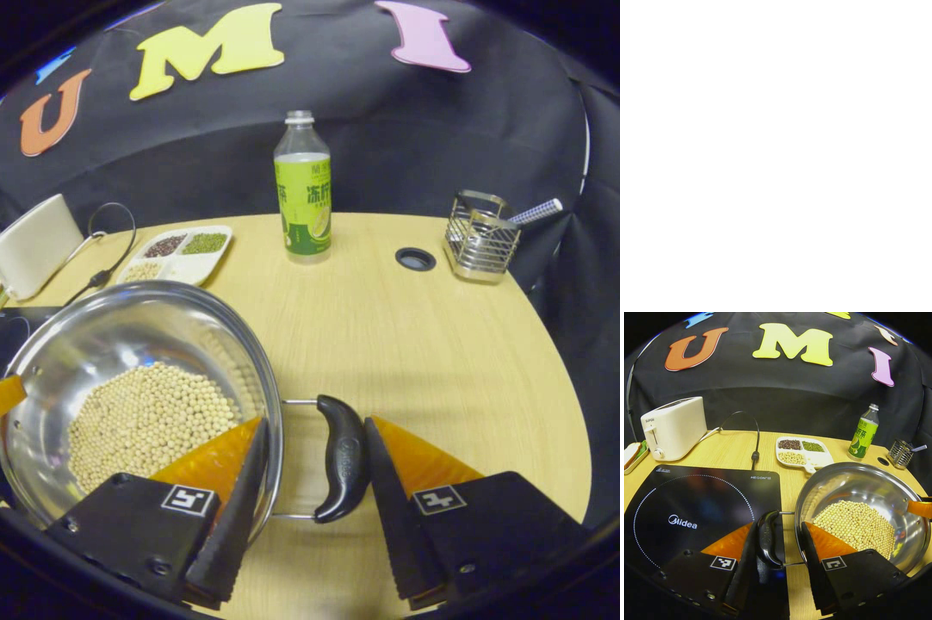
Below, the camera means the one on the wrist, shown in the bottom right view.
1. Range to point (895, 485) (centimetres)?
Approximately 19.2 centimeters
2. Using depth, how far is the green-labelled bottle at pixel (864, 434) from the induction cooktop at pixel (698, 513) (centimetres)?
Approximately 42.5 centimeters
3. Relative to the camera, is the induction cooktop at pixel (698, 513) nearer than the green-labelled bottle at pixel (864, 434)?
Yes
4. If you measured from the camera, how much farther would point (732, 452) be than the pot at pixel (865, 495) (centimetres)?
Approximately 13.4 centimeters
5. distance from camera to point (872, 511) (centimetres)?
Approximately 20.1 centimeters
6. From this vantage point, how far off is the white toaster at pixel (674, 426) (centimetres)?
Approximately 25.1 centimeters
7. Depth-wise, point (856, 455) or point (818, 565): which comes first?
Point (818, 565)
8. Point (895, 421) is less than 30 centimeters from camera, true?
No
